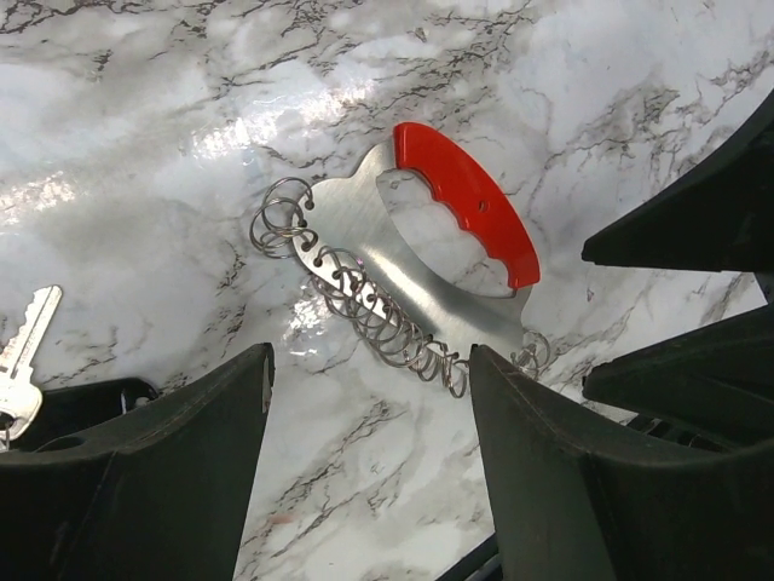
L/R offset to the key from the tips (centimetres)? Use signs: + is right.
-11.9
